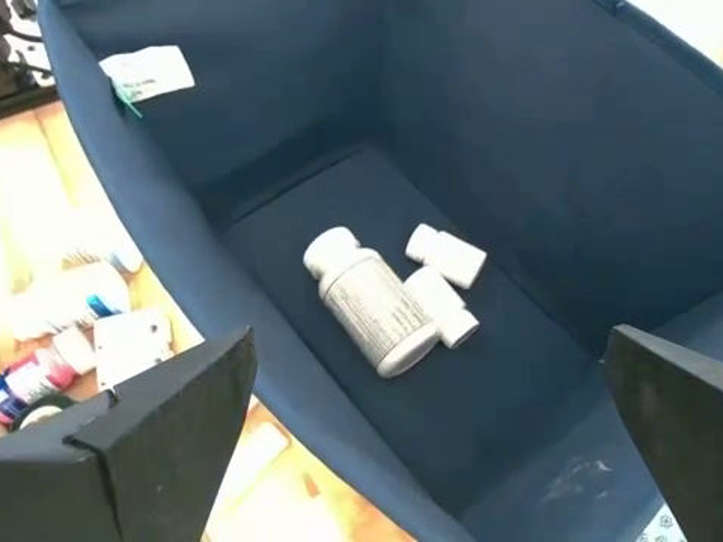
Is pixel <473, 398> located more distant from the camera compared to pixel <651, 161>?
Yes

Is pixel <24, 208> located more distant from the camera compared to pixel <518, 366>?
Yes

Work out how far pixel <359, 119> is from the camera's viewpoint. Answer in cm.
About 49.5cm

Distance from camera to pixel <530, 310>: does it exceed 80cm?
No

Looking at this photo, what's the depth of pixel <8, 285>? Answer in cm.
About 47.7cm

Any idea how far pixel <359, 119> is from pixel <530, 310>? Answer in cm.
About 25.5cm

